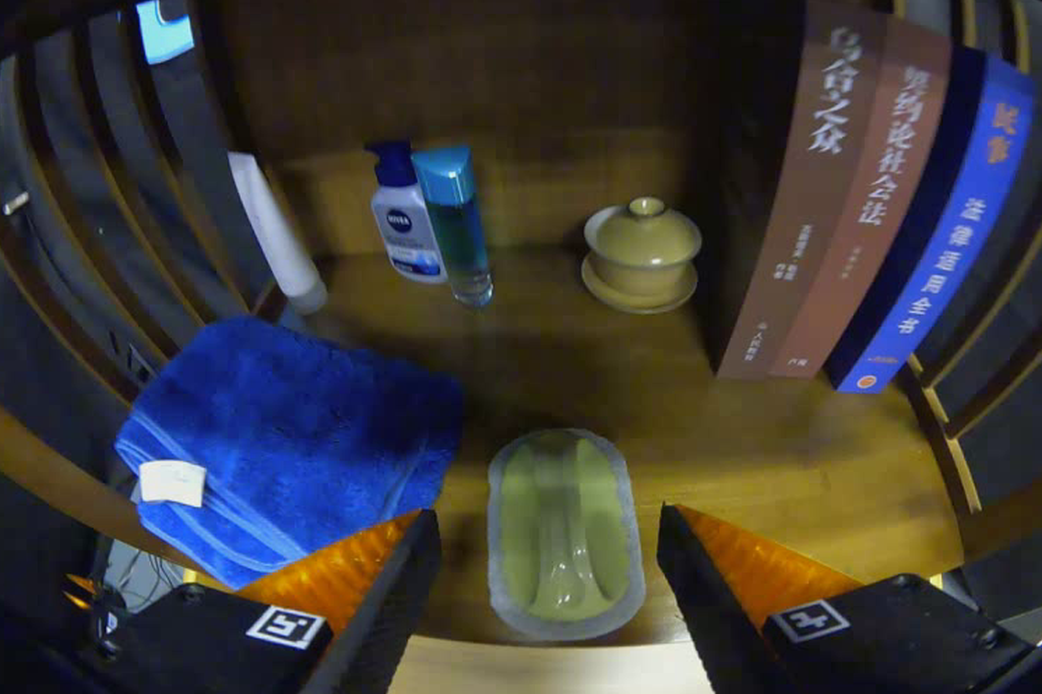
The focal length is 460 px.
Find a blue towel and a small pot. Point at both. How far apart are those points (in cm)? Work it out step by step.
Blue towel: at (313, 425), depth ≈ 20.6 cm
Small pot: at (643, 236), depth ≈ 29.4 cm
Offset in the image plane ≈ 22.2 cm
Depth offset = 29.4 - 20.6 = 8.8 cm
Total distance = √(offset in the image plane² + depth offset²) = √(22.2² + 8.8²) = 23.9 cm
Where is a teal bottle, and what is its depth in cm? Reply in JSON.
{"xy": [444, 164], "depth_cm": 25.2}
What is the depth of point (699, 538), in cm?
11.6
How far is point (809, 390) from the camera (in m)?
0.274
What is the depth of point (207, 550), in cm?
17.0
